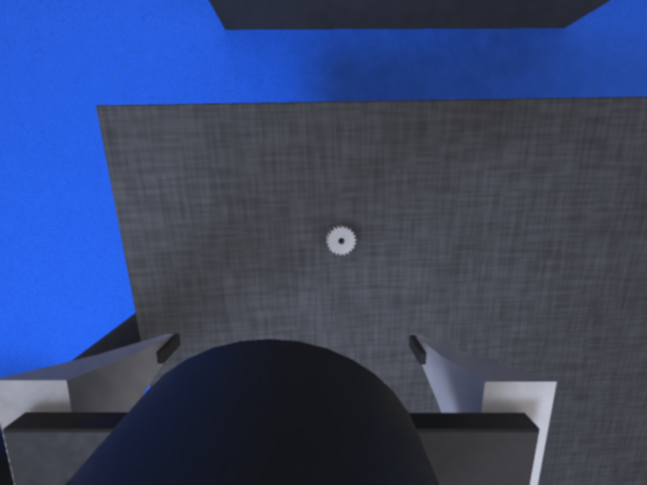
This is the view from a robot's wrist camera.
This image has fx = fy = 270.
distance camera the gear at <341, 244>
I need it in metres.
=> 0.316 metres
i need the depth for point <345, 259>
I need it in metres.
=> 0.336 metres
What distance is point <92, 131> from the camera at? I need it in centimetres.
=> 84.7 centimetres
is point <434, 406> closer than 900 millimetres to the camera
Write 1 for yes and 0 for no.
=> 1
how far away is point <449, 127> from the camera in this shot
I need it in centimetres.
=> 30.8 centimetres
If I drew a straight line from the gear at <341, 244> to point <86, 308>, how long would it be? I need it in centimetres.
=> 110.2 centimetres
